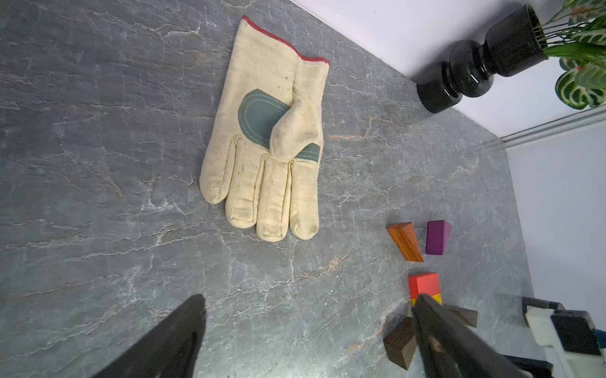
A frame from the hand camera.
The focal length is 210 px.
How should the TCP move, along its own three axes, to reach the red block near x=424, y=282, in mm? Right by 187 mm, down by 192 mm, forward by 174 mm
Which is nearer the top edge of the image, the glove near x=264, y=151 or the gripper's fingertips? The glove near x=264, y=151
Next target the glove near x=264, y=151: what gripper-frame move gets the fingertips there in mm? Left by 48 mm, up by 10 mm, forward by 176 mm
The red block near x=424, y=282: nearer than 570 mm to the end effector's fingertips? Yes
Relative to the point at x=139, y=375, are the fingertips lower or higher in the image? Higher
